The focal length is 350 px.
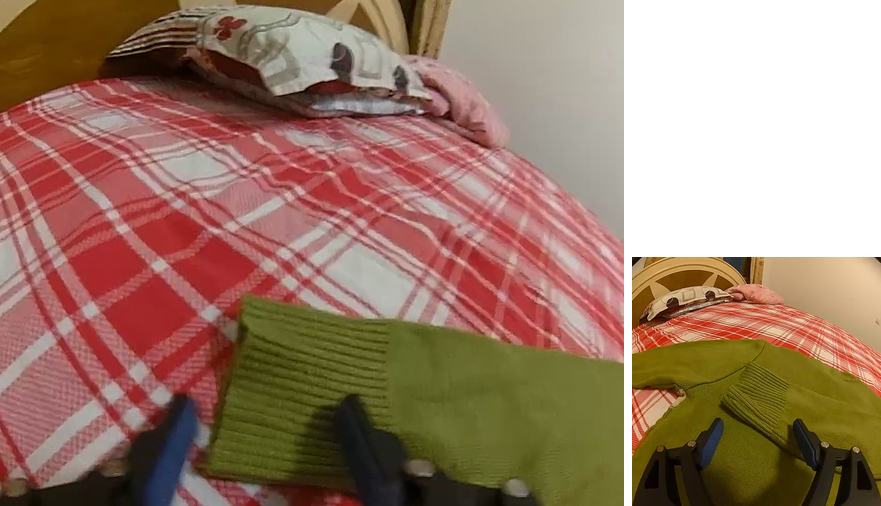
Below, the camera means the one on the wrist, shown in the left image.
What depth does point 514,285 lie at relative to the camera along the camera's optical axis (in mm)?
239

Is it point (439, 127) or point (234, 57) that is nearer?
point (234, 57)

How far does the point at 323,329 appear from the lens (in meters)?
0.14

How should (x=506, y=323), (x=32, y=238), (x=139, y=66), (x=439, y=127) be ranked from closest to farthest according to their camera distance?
1. (x=32, y=238)
2. (x=506, y=323)
3. (x=139, y=66)
4. (x=439, y=127)

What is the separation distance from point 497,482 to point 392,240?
161mm

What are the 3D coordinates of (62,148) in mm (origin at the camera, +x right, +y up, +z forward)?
(-224, 110, 248)

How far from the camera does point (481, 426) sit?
4.83 inches

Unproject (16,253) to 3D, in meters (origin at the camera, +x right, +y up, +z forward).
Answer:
(-0.168, 0.009, 0.145)

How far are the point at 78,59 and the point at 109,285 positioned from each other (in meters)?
0.52

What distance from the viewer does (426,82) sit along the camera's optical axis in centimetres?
87.0

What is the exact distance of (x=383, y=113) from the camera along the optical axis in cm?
63.7

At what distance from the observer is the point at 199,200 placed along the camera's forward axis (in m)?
0.21

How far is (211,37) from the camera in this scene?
15.05 inches

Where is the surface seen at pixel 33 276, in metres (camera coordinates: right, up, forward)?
(-0.143, -0.005, 0.135)

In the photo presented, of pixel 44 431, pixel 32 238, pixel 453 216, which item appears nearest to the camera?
pixel 44 431

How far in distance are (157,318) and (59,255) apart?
0.246ft

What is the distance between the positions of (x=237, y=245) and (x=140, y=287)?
2.28 inches

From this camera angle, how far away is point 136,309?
0.441 feet

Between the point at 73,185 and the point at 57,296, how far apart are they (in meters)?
0.11

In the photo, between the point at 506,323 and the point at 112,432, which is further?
the point at 506,323

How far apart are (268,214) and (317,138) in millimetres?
205

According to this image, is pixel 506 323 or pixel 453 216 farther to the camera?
pixel 453 216

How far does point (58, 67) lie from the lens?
1.257ft
